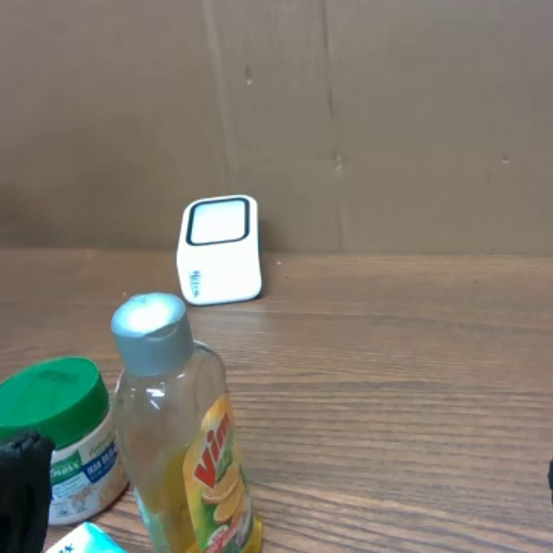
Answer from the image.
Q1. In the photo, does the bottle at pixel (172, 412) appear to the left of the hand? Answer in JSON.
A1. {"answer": true}

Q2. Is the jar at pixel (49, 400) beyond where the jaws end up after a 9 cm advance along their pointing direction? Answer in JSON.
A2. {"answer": true}

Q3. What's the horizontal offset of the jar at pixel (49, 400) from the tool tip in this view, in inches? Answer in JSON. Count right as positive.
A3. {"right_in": -6.1}

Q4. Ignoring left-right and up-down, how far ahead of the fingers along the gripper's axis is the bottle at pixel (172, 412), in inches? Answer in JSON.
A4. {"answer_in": 3.8}

